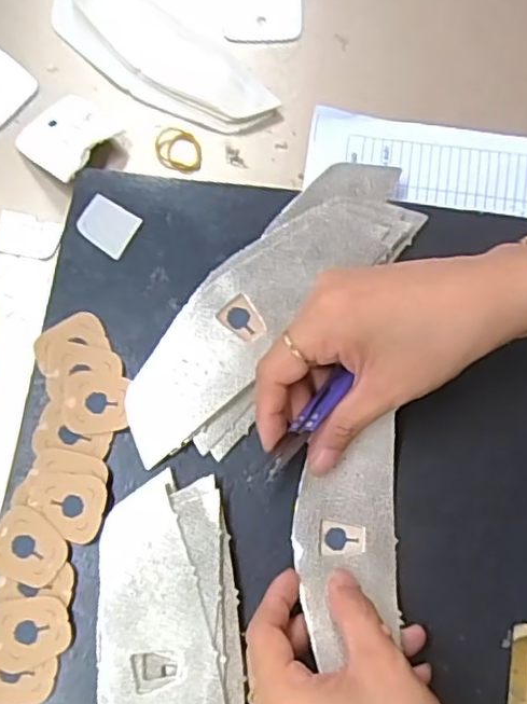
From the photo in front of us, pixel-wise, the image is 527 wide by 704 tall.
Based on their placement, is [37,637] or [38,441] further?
[38,441]

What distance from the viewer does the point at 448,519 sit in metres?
0.334

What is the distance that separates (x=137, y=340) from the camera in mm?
363

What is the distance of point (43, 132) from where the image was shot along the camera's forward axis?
0.425m

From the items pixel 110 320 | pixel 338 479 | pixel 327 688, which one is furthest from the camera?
pixel 110 320

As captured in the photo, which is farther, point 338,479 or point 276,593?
point 338,479

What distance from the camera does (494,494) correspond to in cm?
33.9

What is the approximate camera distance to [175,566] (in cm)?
30.4

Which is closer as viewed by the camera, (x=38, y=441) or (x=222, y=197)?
(x=38, y=441)

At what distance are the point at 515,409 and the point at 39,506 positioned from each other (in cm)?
25.5

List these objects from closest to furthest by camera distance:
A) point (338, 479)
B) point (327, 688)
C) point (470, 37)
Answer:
point (327, 688)
point (338, 479)
point (470, 37)

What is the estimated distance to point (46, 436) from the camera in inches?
13.29

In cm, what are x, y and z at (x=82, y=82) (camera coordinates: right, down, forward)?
(-11.3, -16.4, 44.4)

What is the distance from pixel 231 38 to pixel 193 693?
396mm

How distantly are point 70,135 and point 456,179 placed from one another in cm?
23.6

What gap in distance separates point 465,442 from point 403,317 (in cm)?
9.8

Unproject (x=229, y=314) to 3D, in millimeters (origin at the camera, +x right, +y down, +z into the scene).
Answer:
(-18, -17, 348)

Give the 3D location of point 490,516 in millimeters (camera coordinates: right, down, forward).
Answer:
(119, 87, 334)

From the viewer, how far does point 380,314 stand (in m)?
0.290

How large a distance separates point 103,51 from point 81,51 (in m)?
0.016

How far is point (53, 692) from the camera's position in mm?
295

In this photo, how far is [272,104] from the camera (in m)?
0.438

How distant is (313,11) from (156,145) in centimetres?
14.1
